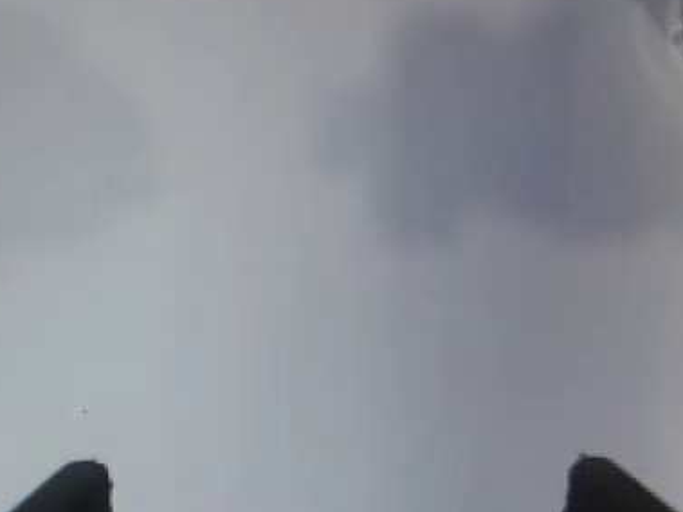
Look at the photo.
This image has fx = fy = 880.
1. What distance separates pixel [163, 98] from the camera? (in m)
Around 0.258 m
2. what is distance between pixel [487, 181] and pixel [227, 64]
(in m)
Around 0.084 m
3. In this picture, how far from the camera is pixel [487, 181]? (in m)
Around 0.268 m
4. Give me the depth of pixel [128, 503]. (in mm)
Around 260 mm
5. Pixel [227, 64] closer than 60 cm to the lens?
Yep
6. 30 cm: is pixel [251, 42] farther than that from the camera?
Nope
